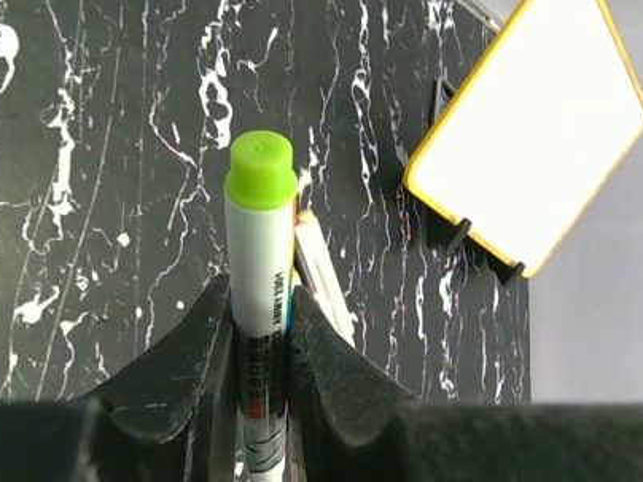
From where this photo was taken, how far away is the surface at (460, 268)?
About 24.1 in

From where this photo was taken, how far away is the surface at (497, 194)?
About 21.7 in

From where this photo was taken, how far away is the surface at (45, 110)?
About 10.1 in

From where this photo was taken, how far away is the surface at (142, 296)?
About 11.8 in

From where this photo was taken, how far away is the surface at (489, 80)?
About 18.3 in

From where this photo was taken, how far away is the surface at (323, 213)?
About 16.8 in

